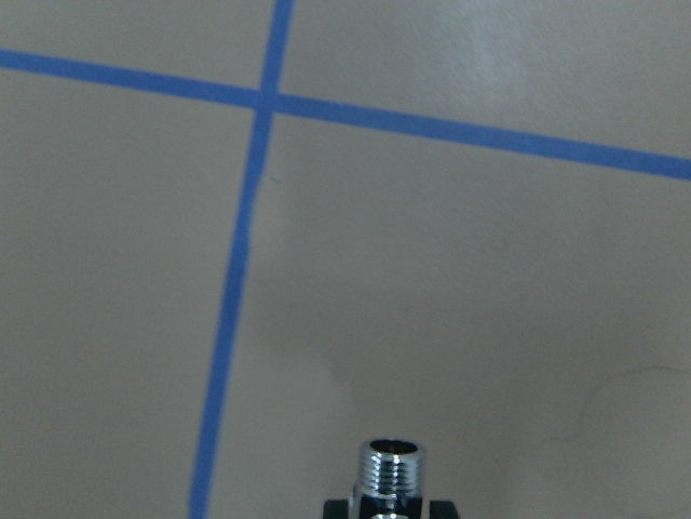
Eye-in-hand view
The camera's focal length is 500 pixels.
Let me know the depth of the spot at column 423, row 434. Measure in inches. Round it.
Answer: Approximately 10 in.
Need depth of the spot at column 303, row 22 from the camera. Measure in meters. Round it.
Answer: Approximately 0.27 m.
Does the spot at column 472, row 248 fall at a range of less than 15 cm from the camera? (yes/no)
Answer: No.
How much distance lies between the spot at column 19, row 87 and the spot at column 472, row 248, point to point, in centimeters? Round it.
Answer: Approximately 27 cm.
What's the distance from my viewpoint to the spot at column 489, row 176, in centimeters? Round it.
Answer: Approximately 26 cm.
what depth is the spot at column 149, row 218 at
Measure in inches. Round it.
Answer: Approximately 11 in.
